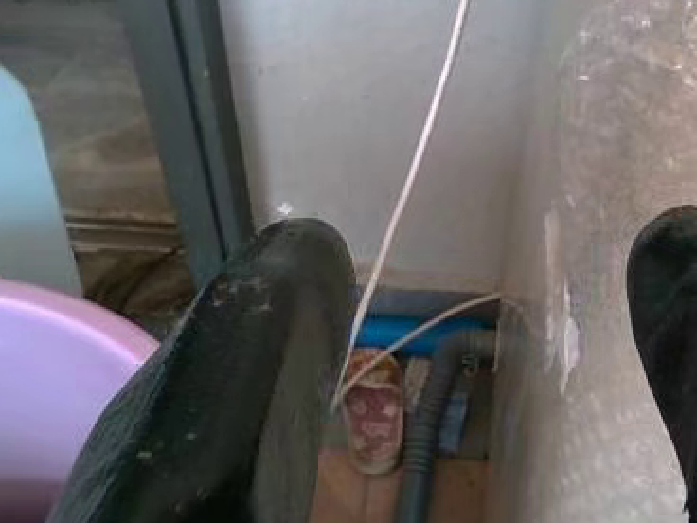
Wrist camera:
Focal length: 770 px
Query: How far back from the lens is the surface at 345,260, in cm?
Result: 11.0 cm, roughly.
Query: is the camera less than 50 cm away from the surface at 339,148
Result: no
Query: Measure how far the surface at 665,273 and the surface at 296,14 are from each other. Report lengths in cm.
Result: Close to 75.3 cm.
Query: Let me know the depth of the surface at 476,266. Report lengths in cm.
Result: 95.9 cm, roughly.
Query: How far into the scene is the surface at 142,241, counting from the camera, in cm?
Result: The depth is 111.9 cm.
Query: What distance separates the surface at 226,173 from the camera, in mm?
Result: Roughly 893 mm.
